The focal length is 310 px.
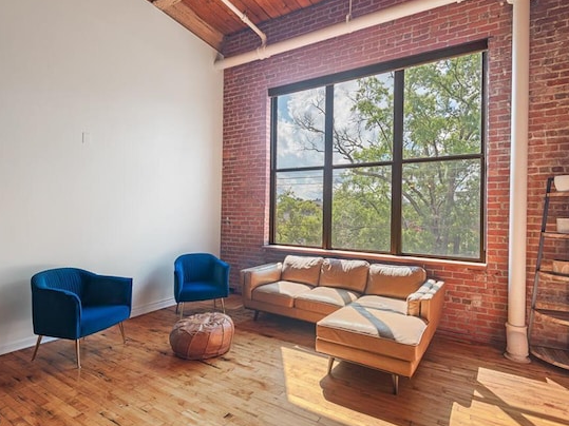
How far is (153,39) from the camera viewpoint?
4.11m

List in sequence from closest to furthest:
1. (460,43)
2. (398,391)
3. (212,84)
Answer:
1. (398,391)
2. (460,43)
3. (212,84)

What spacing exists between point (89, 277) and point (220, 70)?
3.52 m

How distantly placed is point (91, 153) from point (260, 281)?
7.74ft

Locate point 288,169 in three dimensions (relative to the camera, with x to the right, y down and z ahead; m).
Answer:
(0.07, -0.66, 4.68)

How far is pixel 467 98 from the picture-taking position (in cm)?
332

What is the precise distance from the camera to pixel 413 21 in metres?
3.51

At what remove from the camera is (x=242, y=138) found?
4.95 metres

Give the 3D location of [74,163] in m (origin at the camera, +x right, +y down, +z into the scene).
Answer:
(-2.19, -0.52, 3.37)

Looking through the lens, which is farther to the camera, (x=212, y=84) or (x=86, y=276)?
(x=212, y=84)

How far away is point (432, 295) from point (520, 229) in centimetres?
105

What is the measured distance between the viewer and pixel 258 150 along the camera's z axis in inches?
189

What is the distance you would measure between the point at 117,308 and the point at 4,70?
237 centimetres

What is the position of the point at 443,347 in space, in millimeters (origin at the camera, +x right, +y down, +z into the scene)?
(1595, 1342, 2998)

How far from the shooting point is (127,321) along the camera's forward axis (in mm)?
3790

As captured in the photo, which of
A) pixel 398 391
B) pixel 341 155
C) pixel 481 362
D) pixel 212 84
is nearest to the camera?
pixel 398 391

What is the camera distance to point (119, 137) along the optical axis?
3.77 metres

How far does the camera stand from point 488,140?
3093 millimetres

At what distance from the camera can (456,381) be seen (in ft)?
7.79

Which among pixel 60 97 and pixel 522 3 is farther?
pixel 60 97

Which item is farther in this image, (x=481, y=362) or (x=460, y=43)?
(x=460, y=43)

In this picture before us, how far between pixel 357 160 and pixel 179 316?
9.89ft

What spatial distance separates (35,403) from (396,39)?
476cm
